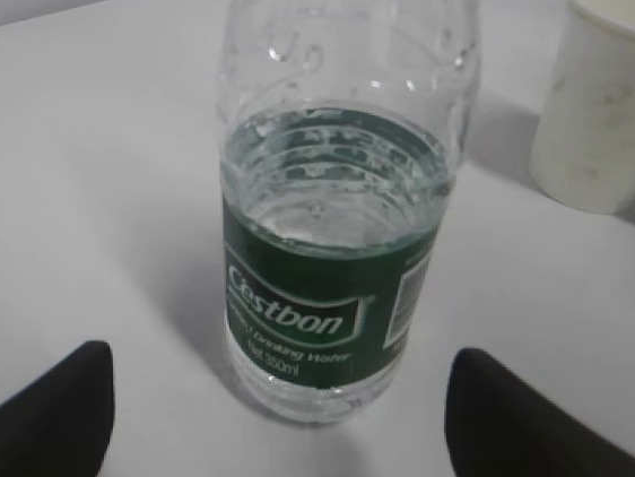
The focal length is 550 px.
- Estimate the sideways and vertical offset of the bottle from the gripper's line of sight.
(A) right: 0.040 m; up: 0.038 m (B) left: 0.040 m; up: 0.038 m (C) left: 0.040 m; down: 0.038 m (D) right: 0.040 m; down: 0.038 m
- (A) right: 0.040 m; up: 0.038 m
- Give me the side offset to the cup, measured from the fingertips.
(A) right: 0.133 m (B) left: 0.133 m
- (A) right: 0.133 m
- Teleop check — nudging the hand 0.27 m forward, would it still be short of the cup?
(A) No (B) Yes
- (A) No
- Up or down, and how much, to bring the fingers in line with the cup in the wrist camera picture?
- Up: 0.009 m
- What's the approach distance from the fingertips to the bottle?
(A) 0.243 m (B) 0.467 m
- (A) 0.243 m
